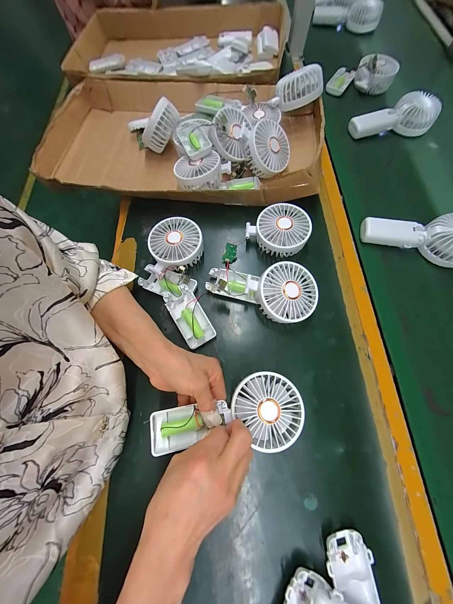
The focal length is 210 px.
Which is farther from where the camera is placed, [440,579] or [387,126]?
[387,126]

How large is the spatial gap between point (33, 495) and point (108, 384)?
9.9cm

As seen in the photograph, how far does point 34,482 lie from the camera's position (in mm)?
184

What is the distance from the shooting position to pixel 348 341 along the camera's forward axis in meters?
0.322

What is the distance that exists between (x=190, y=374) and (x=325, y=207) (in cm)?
37.6

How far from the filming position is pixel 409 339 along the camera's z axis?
0.353 meters

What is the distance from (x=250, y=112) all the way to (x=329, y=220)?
276 mm

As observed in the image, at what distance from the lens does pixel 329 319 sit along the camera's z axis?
1.101 ft

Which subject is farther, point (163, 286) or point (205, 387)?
point (163, 286)

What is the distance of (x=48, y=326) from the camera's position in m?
0.205

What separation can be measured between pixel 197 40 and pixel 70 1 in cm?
47.4

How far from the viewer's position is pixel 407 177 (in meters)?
0.537

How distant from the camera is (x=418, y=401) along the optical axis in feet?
1.032

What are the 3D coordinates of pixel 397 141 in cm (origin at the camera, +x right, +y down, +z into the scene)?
(39.3, -36.8, 49.3)

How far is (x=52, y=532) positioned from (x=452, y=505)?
0.444m

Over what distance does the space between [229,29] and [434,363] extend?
93.0 cm

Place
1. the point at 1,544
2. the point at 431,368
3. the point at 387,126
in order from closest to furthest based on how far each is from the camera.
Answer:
the point at 1,544, the point at 431,368, the point at 387,126

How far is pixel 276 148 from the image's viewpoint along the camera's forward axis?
0.391 metres

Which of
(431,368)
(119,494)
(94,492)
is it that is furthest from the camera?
(431,368)

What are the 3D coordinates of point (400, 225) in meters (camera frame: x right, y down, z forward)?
(0.295, -0.131, 0.365)

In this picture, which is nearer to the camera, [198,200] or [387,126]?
[198,200]

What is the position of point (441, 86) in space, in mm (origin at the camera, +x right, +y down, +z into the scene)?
(637, -638, 637)

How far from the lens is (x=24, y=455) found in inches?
7.14
